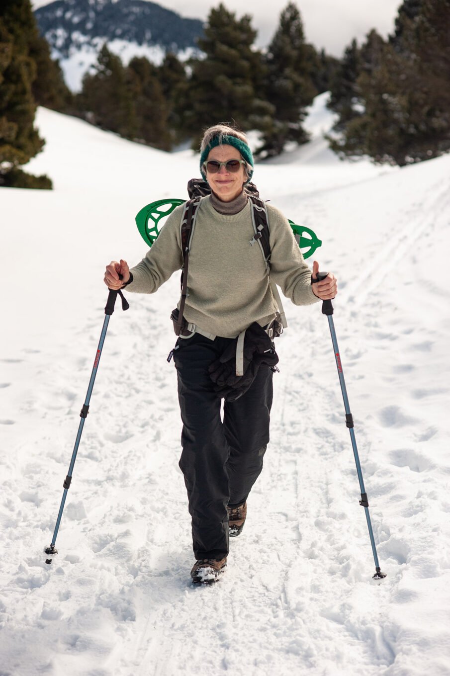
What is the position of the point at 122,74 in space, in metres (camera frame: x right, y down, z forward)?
(-7.62, -19.53, 42.53)

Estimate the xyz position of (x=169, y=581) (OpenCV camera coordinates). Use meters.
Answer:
(-0.29, 1.28, 3.03)

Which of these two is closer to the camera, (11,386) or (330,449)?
(330,449)

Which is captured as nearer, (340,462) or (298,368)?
(340,462)

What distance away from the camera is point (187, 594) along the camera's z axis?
2.90m

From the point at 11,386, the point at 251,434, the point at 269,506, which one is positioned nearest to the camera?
the point at 251,434

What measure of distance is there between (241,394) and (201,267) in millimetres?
712

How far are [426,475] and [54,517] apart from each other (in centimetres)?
243

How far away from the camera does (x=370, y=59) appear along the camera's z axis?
138 feet

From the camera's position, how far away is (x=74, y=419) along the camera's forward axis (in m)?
5.00

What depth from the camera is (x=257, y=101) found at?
119ft

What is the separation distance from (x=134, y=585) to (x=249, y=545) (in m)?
0.73

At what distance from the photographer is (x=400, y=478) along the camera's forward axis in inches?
152

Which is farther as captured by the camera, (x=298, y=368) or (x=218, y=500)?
(x=298, y=368)

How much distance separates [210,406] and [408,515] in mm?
1445

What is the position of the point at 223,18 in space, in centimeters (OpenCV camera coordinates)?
(-12, -1934, 3478)

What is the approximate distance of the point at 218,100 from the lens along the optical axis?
120 feet

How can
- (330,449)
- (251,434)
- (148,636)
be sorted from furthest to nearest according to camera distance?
1. (330,449)
2. (251,434)
3. (148,636)

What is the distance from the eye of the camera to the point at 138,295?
889 centimetres

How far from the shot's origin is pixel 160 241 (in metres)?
3.12

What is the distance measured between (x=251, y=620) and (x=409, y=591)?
77 cm

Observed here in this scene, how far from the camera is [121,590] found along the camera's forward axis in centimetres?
292

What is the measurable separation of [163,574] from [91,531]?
632 mm
